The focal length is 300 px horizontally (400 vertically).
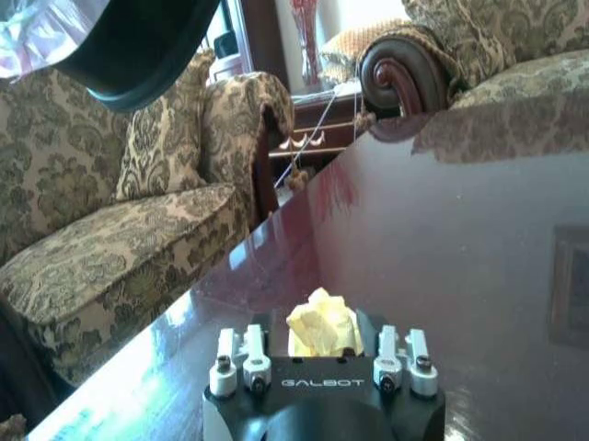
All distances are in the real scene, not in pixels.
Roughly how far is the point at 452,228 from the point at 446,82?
989mm

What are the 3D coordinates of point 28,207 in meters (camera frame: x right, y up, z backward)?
(-0.849, 0.043, -0.931)

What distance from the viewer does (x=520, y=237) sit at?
24.7 centimetres

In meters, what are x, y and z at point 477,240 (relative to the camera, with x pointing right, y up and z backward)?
(0.155, -0.010, -0.258)

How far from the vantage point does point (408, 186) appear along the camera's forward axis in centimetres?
39.4

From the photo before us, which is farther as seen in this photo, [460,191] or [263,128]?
[263,128]

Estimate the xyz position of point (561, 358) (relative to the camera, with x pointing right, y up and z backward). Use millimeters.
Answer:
(139, -53, -158)

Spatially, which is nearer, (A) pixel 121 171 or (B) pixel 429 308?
(B) pixel 429 308

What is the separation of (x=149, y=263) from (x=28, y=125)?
68.9 centimetres

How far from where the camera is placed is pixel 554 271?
0.683 ft

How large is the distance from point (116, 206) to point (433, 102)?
1.15 metres

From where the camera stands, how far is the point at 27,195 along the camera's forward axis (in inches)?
36.76

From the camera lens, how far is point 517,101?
2.010 feet

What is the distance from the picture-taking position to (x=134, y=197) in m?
1.02

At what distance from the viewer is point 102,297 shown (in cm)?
58.5

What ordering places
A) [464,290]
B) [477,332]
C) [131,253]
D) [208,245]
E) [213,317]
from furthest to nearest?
[208,245], [131,253], [213,317], [464,290], [477,332]

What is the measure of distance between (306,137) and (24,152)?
1.09 m

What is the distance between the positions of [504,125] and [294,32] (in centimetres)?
208.2

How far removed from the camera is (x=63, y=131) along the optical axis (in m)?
1.02

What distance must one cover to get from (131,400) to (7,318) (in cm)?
47.8

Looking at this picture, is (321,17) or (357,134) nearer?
(357,134)

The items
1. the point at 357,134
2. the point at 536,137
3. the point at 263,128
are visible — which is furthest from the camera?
the point at 357,134

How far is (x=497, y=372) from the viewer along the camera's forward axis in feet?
0.52
